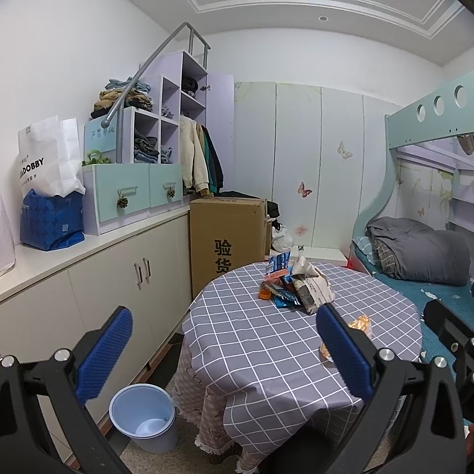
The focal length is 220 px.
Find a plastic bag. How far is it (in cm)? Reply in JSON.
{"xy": [50, 157], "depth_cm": 58.5}
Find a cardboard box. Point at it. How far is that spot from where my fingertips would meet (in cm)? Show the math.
Where the fingertips would meet: at (222, 302), depth ≈ 13.1 cm
Cardboard box: at (228, 228), depth ≈ 131.4 cm
Ahead = object depth - fingertip depth = 131.4 - 13.1 = 118.3 cm
Right of the fingertips ≈ 3.4 cm
Down from the fingertips ≈ -12.7 cm
Total distance = √(ahead² + right² + down²) = √(118.3² + 3.4² + (-12.7)²) = 119.0 cm
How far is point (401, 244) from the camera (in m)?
1.15
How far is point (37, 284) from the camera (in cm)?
45.7
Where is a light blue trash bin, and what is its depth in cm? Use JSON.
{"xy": [141, 410], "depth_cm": 70.1}
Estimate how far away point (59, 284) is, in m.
0.54
